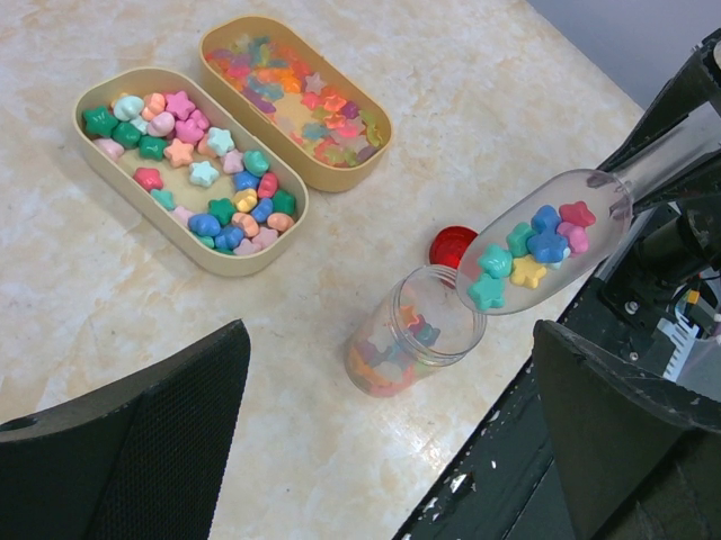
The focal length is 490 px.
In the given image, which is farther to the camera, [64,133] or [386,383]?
[64,133]

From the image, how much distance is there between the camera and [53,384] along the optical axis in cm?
33.2

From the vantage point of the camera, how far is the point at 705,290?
1.790 feet

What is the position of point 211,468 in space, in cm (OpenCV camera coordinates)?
(-3.6, 4.8, 11.9)

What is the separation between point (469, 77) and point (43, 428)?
0.610m

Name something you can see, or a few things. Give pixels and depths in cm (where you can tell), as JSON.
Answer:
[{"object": "scoop", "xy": [594, 197], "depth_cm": 28.3}, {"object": "clear jar", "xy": [402, 372]}, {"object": "round red lid", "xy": [454, 241]}]

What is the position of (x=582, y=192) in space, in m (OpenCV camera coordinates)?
(0.134, -0.047, 0.285)

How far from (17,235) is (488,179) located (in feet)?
1.405

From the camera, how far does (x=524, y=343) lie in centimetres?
45.0

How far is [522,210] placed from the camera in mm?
297

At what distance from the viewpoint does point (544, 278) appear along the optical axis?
289mm

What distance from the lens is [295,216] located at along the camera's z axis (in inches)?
16.58

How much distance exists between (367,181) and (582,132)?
328mm

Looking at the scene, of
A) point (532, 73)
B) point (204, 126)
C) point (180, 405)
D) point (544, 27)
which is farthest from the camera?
point (544, 27)

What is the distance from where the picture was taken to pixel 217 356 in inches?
4.89

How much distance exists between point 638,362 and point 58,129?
567mm

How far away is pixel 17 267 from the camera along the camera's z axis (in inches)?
14.05

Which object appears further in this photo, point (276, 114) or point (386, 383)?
point (276, 114)
